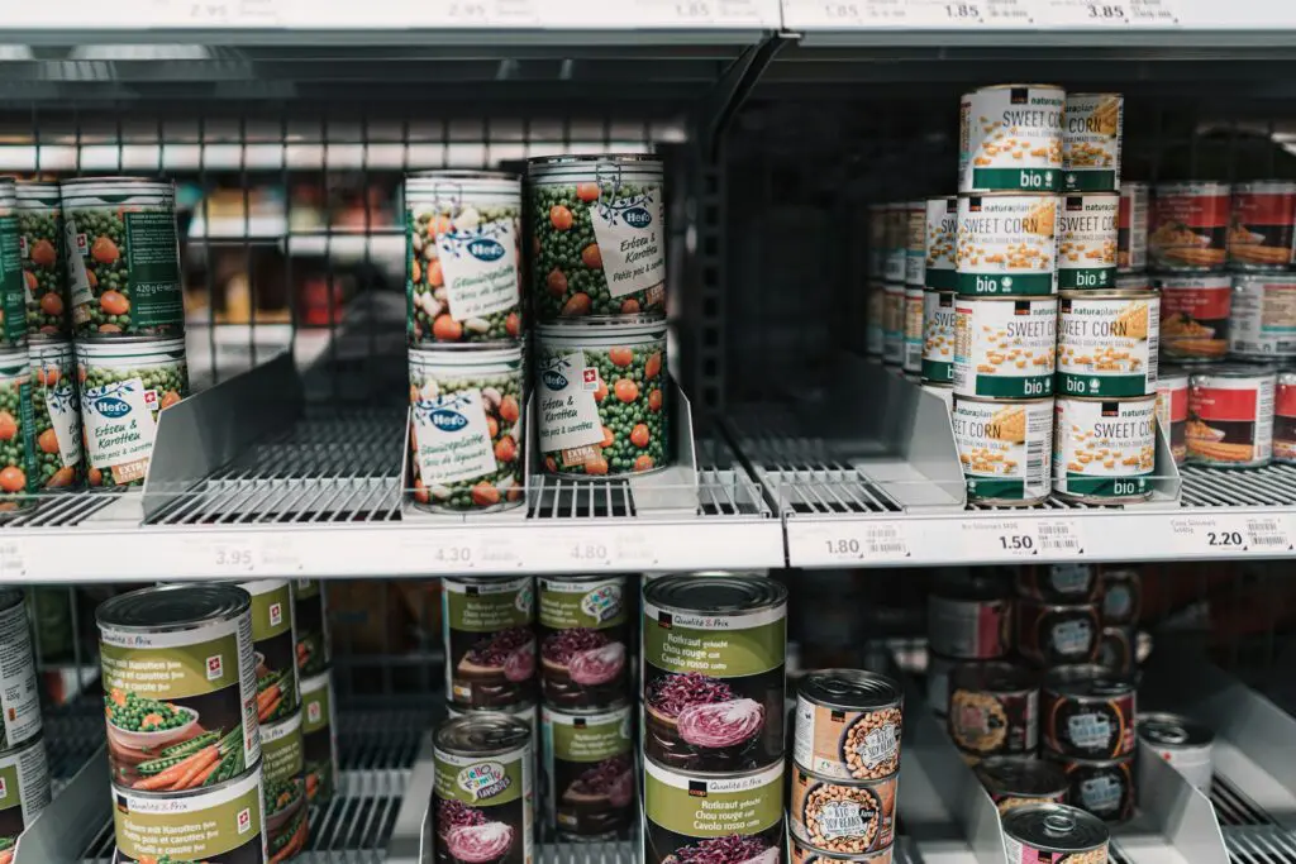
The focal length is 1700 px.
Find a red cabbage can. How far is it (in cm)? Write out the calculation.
Position in the image: (713, 669)
Endpoints: (713, 768), (715, 577)
Size in pixels = √((715 − 713)² + (768 − 577)²) = 191 px
Actual size ≈ 12.5 cm
Distance = focal length × actual size / size in pixels = 1700 × 12.5 / 191 = 111.3 cm
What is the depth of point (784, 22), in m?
1.012
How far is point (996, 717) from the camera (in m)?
1.283
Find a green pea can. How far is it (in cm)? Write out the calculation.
Position in the image: (463, 256)
Endpoints: (463, 171), (465, 340)
Size in pixels = √((465 − 463)² + (340 − 171)²) = 169 px
Actual size ≈ 10.5 cm
Distance = focal length × actual size / size in pixels = 1700 × 10.5 / 169 = 105.6 cm
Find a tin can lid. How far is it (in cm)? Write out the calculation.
Position in the image: (172, 606)
Endpoints: (95, 614), (251, 598)
Size in pixels = √((251 − 95)² + (614 − 598)²) = 157 px
Actual size ≈ 10.4 cm
Distance = focal length × actual size / size in pixels = 1700 × 10.4 / 157 = 112.6 cm
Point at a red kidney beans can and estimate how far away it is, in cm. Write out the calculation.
Position in the image: (1087, 712)
Endpoints: (1044, 683), (1133, 745)
Size in pixels = √((1133 − 1044)² + (745 − 683)²) = 108 px
Actual size ≈ 8.1 cm
Distance = focal length × actual size / size in pixels = 1700 × 8.1 / 108 = 127.5 cm
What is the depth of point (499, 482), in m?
1.079
